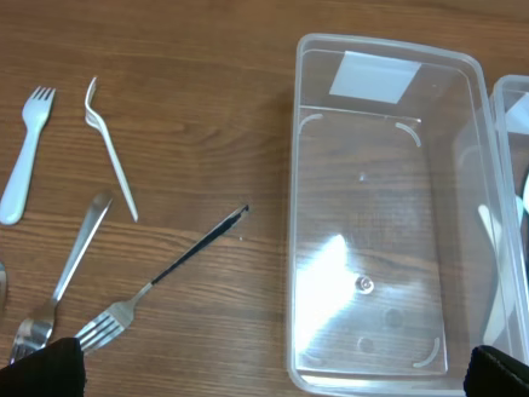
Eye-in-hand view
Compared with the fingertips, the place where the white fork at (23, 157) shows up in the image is higher.
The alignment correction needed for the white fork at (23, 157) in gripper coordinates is 254 mm left and 45 mm down.
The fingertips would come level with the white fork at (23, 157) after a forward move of 306 mm.
